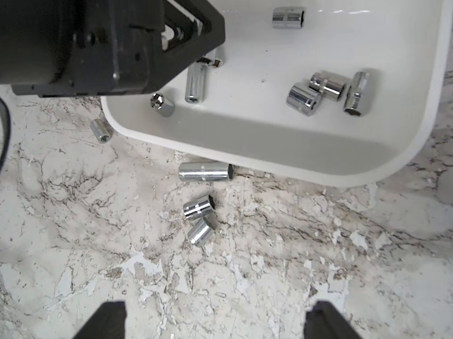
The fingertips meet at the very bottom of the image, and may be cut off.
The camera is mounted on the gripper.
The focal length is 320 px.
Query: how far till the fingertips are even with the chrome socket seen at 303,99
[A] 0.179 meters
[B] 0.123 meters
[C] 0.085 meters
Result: A
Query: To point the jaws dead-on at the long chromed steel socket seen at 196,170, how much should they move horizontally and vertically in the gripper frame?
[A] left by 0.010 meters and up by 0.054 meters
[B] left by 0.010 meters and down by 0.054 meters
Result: B
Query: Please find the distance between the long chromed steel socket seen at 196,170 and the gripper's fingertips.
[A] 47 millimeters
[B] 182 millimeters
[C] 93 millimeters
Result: B
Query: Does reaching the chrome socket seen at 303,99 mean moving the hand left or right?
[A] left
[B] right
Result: B
